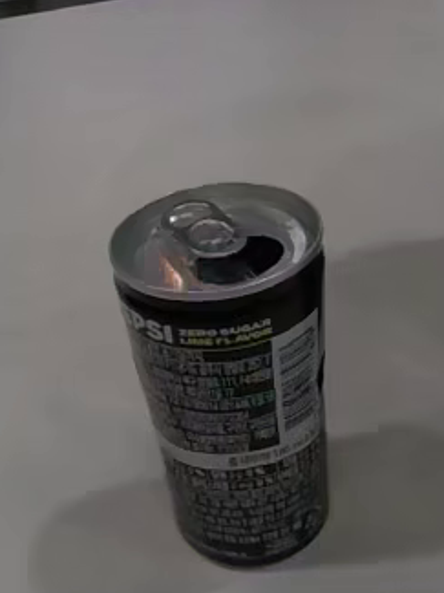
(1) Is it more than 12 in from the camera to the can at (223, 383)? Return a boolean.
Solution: false
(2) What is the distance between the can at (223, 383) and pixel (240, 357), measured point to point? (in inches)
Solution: 0.3 in
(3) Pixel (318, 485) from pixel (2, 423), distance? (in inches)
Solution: 5.4 in
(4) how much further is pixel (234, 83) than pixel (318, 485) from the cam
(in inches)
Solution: 13.8 in
